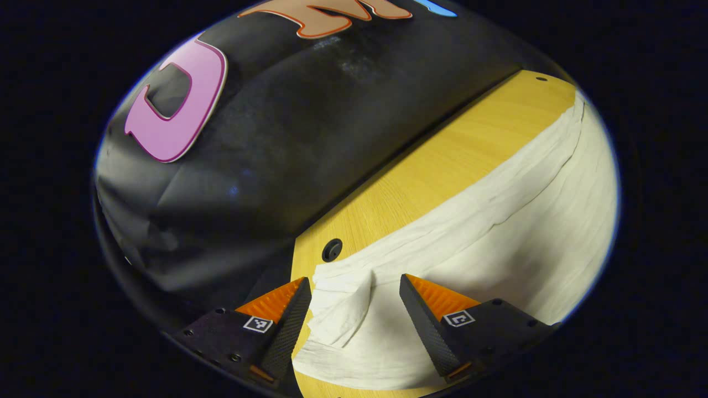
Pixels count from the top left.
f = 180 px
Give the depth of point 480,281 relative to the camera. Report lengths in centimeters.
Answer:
12.9
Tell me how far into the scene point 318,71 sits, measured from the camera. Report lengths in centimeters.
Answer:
24.2
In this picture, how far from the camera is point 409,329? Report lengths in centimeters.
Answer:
13.8
